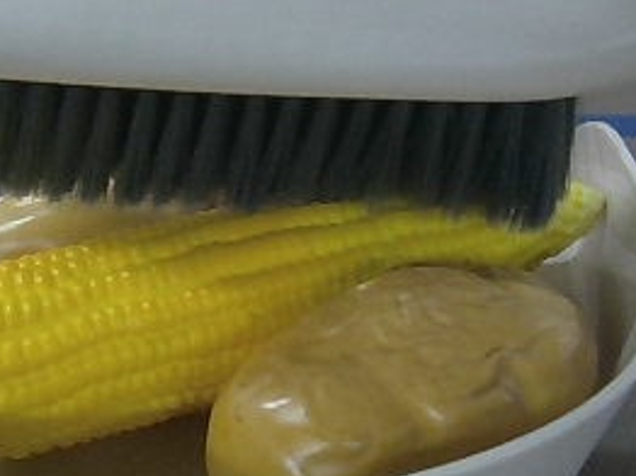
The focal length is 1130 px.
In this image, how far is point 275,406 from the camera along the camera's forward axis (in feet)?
0.798

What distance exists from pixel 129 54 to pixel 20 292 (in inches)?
2.99

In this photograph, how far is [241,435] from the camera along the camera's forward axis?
0.243 meters

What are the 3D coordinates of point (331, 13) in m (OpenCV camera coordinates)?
(0.002, -0.044, 0.228)

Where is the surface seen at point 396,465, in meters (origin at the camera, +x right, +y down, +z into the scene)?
(0.016, 0.047, 0.236)

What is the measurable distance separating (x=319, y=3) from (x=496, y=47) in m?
0.036

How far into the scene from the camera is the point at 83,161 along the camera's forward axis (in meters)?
0.246

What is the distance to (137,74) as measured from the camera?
8.91 inches

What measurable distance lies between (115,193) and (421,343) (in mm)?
75

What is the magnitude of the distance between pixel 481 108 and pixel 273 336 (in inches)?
2.77

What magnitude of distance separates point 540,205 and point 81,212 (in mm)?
114

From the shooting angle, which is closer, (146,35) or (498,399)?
(146,35)

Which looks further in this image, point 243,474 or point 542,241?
point 542,241

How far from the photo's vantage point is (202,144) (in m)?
0.245

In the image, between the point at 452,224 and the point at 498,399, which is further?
the point at 452,224

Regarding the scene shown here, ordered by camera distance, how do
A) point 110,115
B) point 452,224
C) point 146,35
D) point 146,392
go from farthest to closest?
point 452,224, point 146,392, point 110,115, point 146,35

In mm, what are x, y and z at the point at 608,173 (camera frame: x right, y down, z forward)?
(77, -17, 319)

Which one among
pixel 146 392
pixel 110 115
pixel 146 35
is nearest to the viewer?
pixel 146 35

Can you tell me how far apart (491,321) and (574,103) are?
0.050m

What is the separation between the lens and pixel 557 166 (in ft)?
0.846

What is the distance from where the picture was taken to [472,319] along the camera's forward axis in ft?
0.856

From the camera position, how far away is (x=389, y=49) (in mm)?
230

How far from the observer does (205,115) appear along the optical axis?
0.801ft
